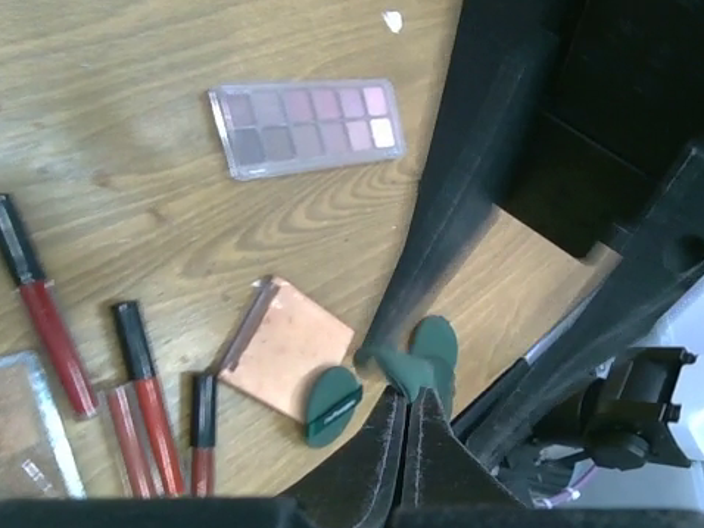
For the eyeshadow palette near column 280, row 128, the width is 5.2 centimetres.
